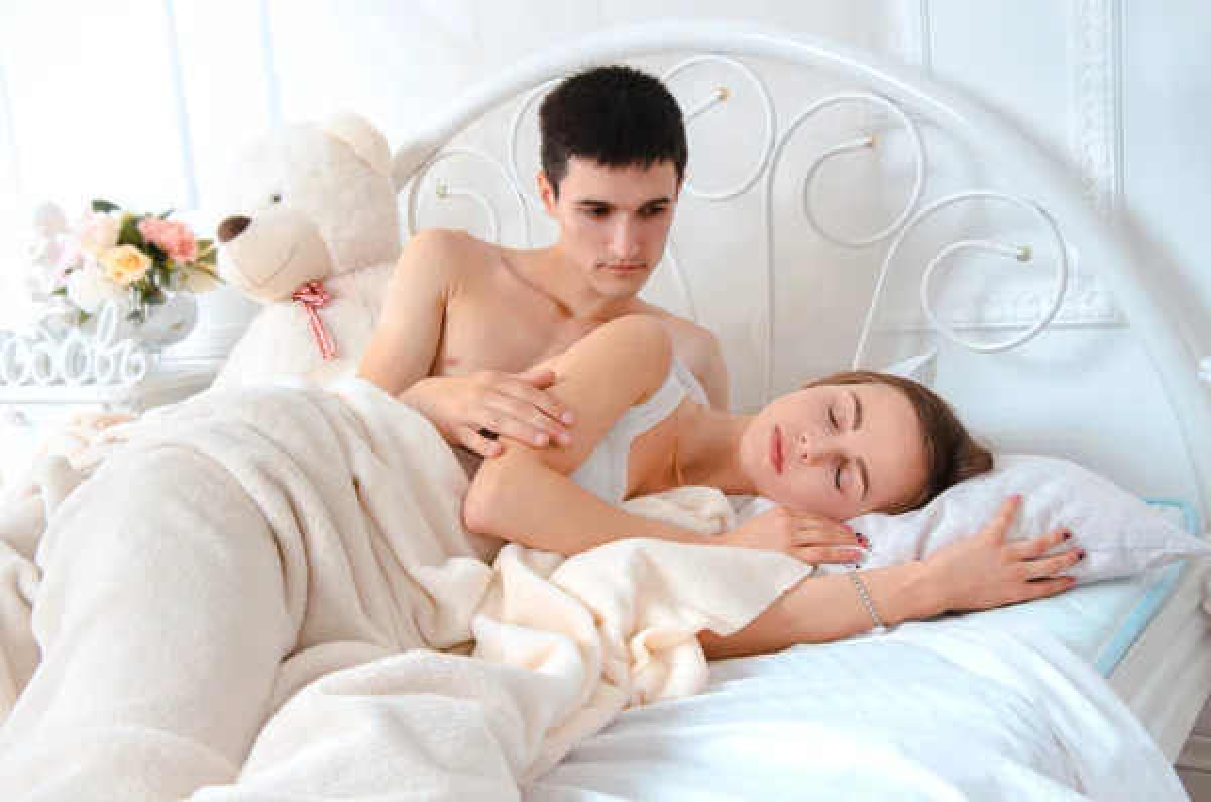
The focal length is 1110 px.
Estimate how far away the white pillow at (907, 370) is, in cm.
164.8
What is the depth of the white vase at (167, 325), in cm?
214.5
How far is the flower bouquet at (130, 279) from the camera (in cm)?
208.4
